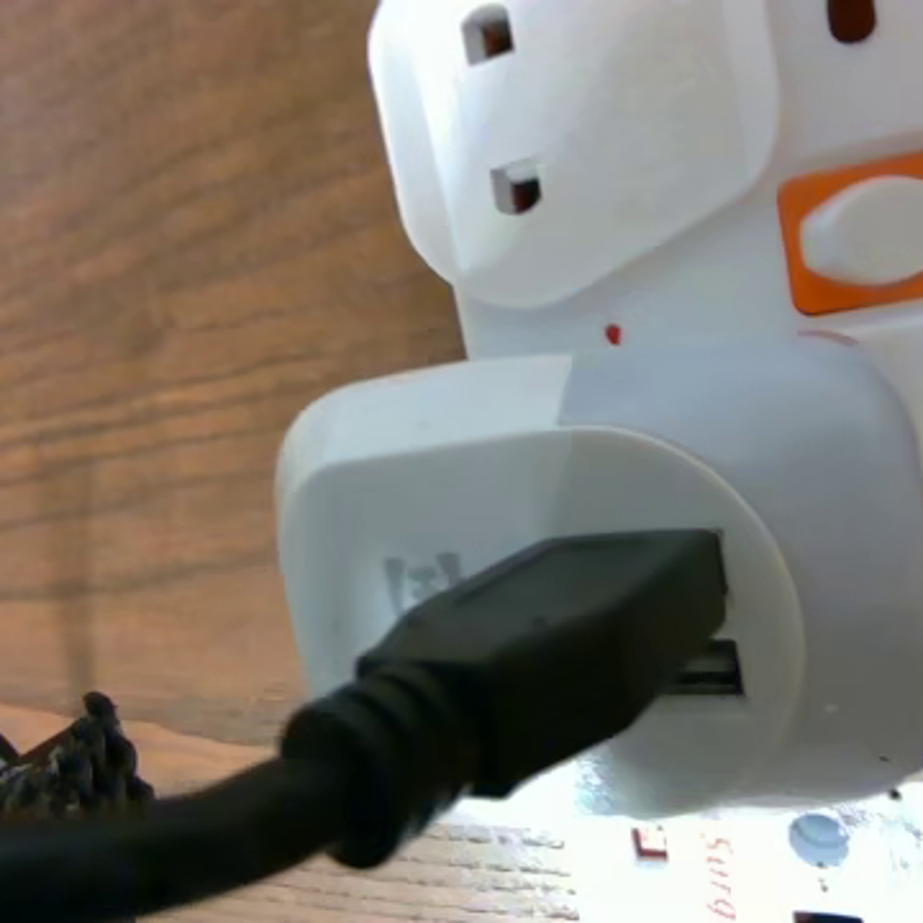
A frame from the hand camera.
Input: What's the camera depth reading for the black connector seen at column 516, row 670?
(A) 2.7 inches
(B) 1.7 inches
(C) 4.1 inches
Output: (B)
